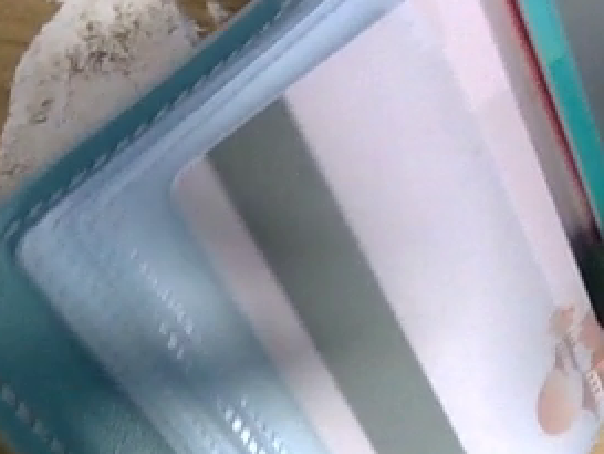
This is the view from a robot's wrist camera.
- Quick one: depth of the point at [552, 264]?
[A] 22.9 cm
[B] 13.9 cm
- B
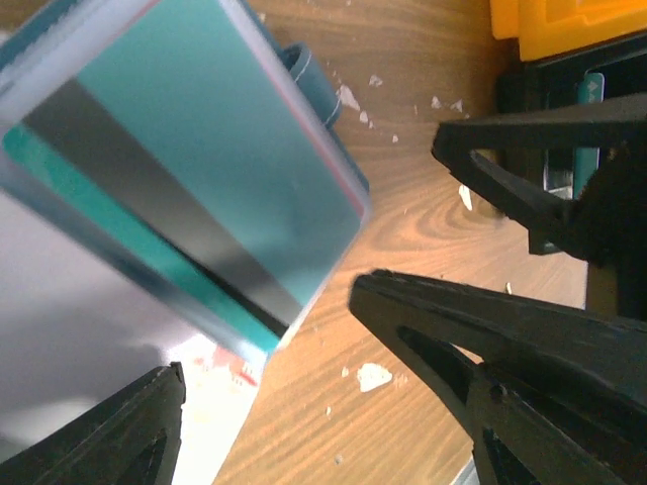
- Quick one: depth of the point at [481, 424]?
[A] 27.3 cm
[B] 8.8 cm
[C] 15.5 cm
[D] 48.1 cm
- B
